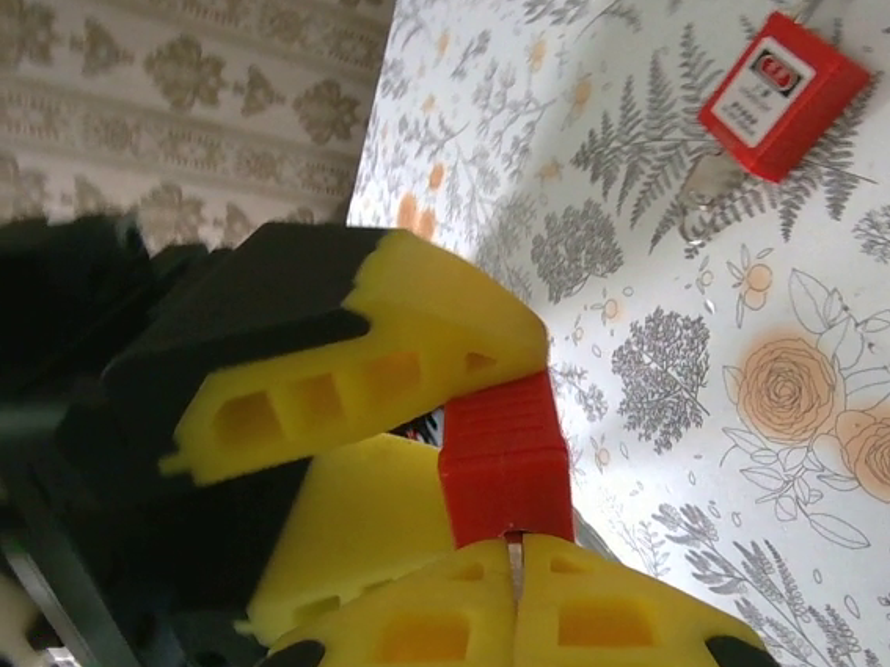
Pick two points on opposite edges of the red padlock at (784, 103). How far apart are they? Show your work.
Actual size ≈ 4.0 cm
Edges: (734, 67), (823, 132)
Apparent size = √((823 − 734)² + (132 − 67)²) = 110 px
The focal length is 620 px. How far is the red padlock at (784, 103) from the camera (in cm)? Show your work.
Distance from the camera = focal length × actual size ÷ apparent size = 620 × 4.0 ÷ 110 = 22.5 cm
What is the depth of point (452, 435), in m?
0.098
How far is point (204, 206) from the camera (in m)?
0.638
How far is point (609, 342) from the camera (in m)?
0.301
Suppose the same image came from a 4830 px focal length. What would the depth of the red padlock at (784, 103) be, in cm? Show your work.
Distance from the camera = focal length × actual size ÷ apparent size = 4830 × 4.0 ÷ 110 = 175.6 cm
